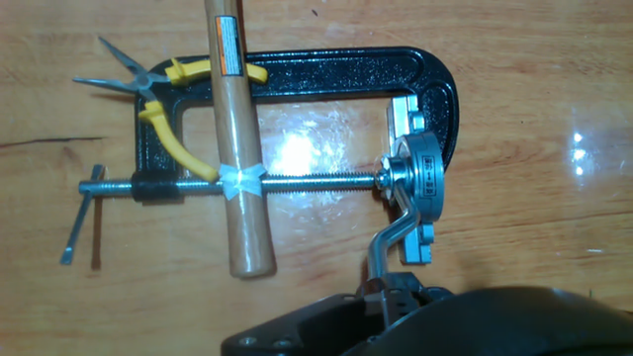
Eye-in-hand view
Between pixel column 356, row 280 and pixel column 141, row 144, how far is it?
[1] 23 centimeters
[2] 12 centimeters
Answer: 1
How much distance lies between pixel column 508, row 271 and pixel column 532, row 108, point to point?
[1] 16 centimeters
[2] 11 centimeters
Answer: 1
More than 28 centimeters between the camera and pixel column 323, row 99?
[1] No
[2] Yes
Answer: 2
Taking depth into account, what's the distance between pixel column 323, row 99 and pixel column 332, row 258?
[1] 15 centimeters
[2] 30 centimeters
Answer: 1
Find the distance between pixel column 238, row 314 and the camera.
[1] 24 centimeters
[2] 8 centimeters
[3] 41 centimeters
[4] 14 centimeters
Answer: 3
